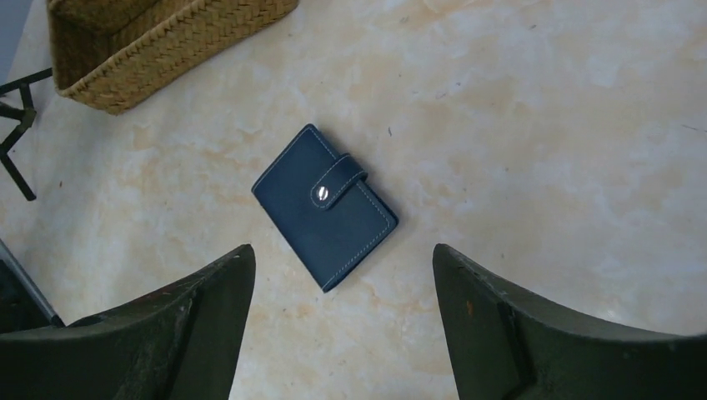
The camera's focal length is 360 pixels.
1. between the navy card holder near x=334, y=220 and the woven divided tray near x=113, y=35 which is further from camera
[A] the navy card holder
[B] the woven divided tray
B
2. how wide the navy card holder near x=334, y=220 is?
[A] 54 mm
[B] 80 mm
B
